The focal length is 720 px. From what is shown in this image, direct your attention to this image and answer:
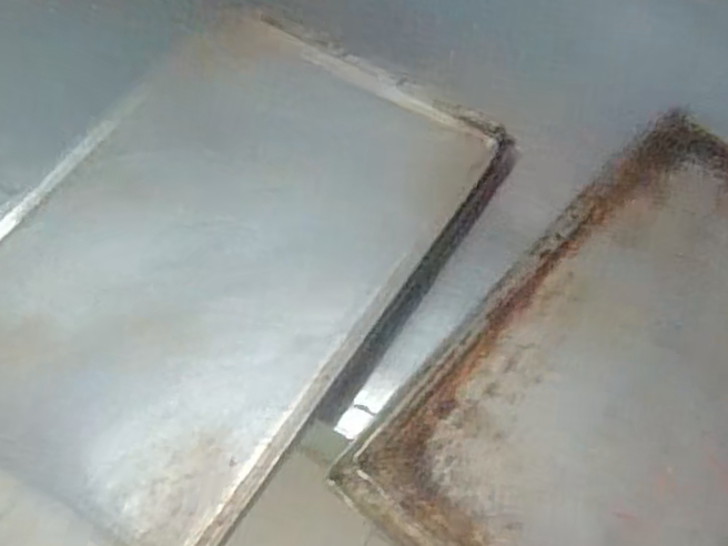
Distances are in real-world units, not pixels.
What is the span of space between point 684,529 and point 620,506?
0.049 meters

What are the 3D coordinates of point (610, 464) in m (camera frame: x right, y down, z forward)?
(0.193, 0.150, 0.532)

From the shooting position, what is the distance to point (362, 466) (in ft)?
1.855

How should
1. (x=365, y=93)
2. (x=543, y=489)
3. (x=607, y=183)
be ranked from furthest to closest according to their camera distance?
(x=365, y=93) > (x=607, y=183) > (x=543, y=489)

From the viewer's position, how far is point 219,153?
2.346 ft

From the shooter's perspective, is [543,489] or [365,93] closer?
[543,489]

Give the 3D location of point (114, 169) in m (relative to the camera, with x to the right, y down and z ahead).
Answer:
(-0.219, -0.093, 0.717)

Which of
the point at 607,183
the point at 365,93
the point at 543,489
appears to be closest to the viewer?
the point at 543,489

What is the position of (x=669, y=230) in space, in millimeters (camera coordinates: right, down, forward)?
(272, -38, 606)

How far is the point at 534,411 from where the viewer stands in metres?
0.566

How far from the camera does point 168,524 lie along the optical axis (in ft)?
1.803

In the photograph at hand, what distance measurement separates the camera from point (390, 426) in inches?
22.68

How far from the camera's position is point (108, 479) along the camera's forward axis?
0.593 metres

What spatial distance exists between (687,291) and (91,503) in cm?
50.4

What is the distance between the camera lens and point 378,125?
0.695 meters

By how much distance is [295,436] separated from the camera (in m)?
0.569

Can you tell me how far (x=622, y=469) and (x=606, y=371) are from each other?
0.081 meters

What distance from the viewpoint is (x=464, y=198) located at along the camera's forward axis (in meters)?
0.644

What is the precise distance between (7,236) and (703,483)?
2.023 feet

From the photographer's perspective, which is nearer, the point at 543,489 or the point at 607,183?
the point at 543,489

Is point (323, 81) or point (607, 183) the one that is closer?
point (607, 183)

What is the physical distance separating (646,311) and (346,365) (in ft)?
0.838

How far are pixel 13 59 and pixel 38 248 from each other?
1.519ft
